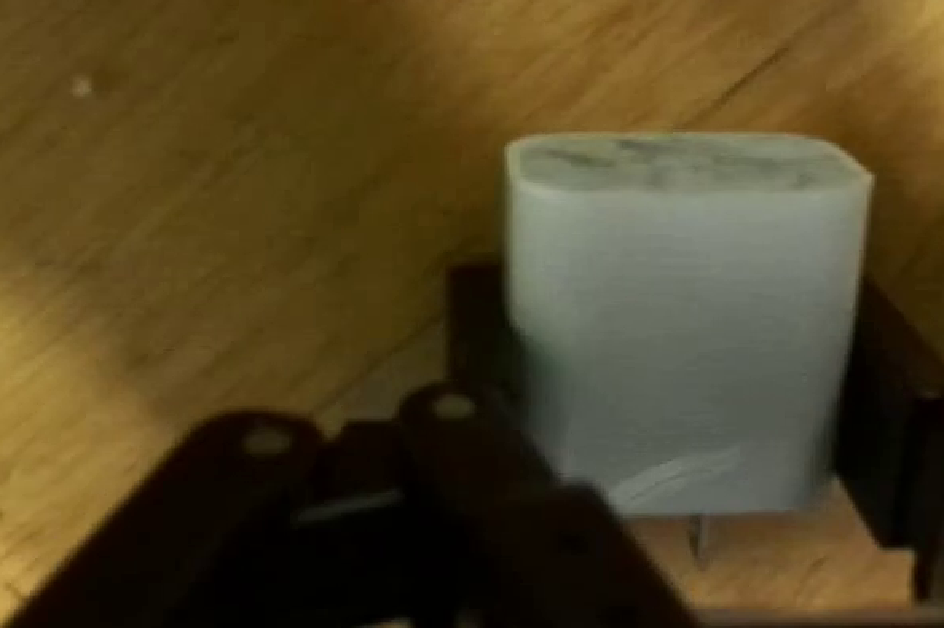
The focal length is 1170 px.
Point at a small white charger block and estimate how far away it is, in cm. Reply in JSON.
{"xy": [684, 236], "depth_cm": 13.4}
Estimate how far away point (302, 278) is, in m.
0.161
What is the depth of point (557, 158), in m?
0.143
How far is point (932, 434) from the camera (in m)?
0.129
